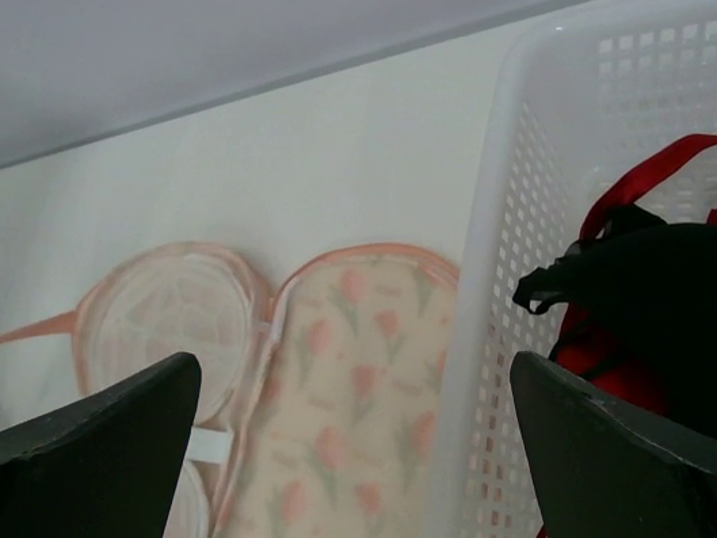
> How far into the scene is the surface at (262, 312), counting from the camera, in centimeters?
Maybe 43.7cm.
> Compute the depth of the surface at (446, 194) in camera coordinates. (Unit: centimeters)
Its depth is about 41.4cm.
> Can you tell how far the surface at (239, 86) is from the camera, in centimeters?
60.9cm from the camera.
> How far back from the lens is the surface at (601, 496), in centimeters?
Estimated at 9.4cm.
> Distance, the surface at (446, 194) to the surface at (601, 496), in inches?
Just about 13.2in.
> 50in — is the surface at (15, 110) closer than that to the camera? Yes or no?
yes
